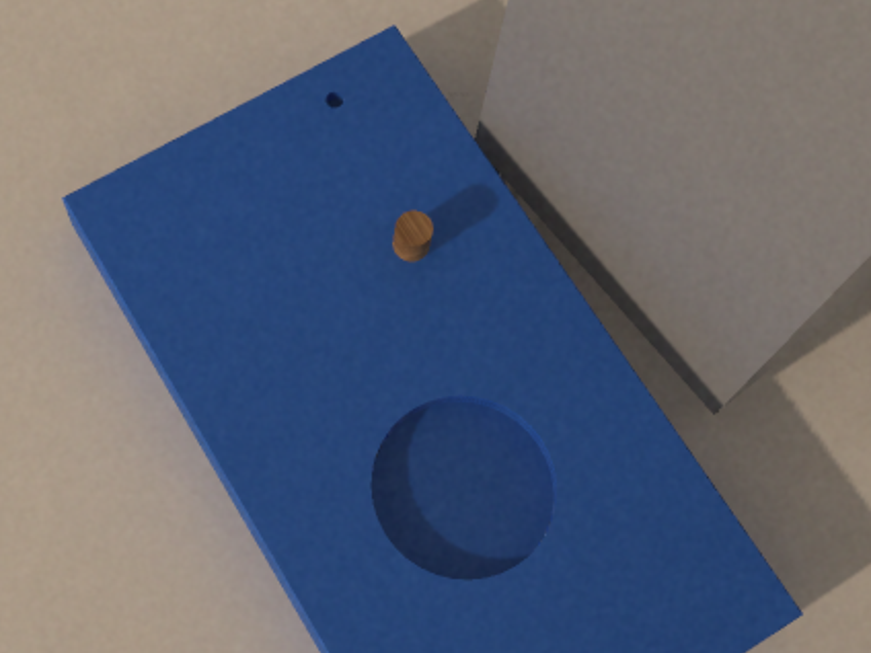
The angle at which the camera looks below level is 71°.
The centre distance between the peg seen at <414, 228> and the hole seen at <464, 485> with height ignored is 5.5 cm.
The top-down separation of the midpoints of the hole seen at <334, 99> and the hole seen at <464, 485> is 9.3 cm.
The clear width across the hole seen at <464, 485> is 3.9 cm.
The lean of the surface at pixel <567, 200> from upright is 0°.
